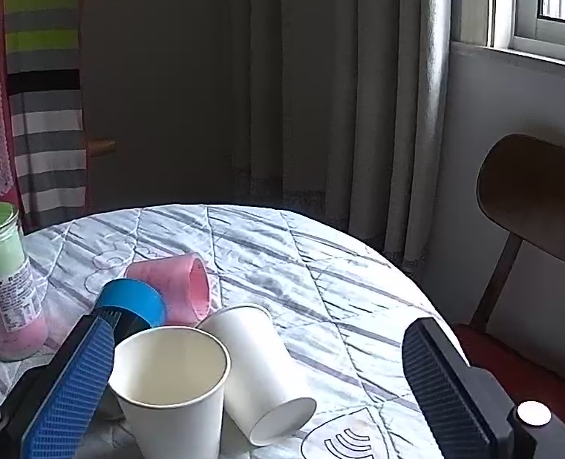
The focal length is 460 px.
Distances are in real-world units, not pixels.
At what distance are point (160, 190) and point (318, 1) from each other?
2.958 ft

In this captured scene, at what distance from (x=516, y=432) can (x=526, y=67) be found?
2.729ft

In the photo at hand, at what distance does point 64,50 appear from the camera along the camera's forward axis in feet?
3.320

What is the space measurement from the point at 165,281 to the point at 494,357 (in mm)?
623

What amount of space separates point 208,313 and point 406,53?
64.6 centimetres

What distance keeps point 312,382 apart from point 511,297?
64.6cm

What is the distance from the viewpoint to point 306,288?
45.7cm

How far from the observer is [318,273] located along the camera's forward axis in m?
0.482

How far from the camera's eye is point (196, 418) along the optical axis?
227 mm

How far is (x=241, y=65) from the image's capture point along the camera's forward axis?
50.15 inches

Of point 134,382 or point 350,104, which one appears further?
point 350,104

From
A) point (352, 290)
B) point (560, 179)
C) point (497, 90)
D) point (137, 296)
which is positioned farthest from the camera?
point (497, 90)

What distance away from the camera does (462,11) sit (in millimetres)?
791

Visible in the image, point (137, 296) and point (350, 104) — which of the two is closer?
point (137, 296)

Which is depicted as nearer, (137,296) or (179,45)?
(137,296)

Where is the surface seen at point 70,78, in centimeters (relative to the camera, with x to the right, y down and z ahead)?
(-54.6, -38.7, 104.6)

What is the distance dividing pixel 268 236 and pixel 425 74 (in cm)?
48.3

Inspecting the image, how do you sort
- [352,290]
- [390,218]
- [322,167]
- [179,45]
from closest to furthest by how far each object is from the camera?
[352,290]
[390,218]
[322,167]
[179,45]

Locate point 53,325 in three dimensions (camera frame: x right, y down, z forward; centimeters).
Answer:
(-21.7, 9.5, 39.1)

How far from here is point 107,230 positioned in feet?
1.850

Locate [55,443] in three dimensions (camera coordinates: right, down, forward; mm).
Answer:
(-45, 45, 78)

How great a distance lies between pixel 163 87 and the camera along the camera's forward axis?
1486 millimetres

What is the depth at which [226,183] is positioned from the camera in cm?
168.3
